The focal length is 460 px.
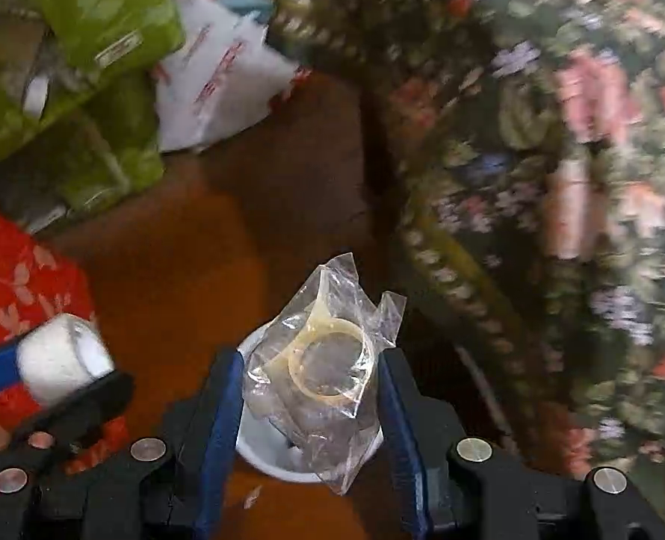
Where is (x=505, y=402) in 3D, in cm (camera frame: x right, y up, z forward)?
(13.7, -10.4, 33.5)

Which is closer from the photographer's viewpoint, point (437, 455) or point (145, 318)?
point (437, 455)

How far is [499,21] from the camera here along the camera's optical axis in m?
0.242

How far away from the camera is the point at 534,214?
0.264 metres

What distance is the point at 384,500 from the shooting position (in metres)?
0.587

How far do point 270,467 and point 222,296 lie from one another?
342mm

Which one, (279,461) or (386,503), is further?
(386,503)

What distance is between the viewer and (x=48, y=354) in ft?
0.464

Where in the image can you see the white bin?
(273, 458)

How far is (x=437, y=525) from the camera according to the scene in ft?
0.214

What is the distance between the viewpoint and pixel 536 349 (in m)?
0.279

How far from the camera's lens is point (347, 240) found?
739mm

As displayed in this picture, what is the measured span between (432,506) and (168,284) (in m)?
0.730

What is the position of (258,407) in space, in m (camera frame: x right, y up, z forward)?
(-0.020, -0.039, 0.124)

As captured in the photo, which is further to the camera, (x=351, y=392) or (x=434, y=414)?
(x=351, y=392)

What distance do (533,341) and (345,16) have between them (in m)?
0.347

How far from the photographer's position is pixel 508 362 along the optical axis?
323 millimetres

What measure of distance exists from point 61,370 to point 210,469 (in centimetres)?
9.3
